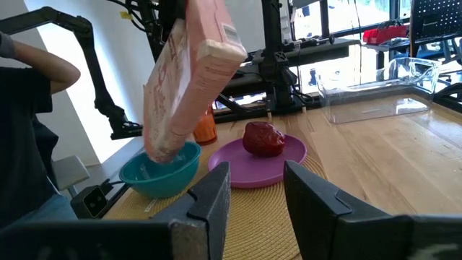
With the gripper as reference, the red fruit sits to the right.
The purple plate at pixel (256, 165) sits 36.4 cm from the gripper's fingertips.
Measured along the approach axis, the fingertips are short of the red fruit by 32.9 cm.
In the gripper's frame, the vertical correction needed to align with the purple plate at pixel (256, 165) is 17.3 cm down.
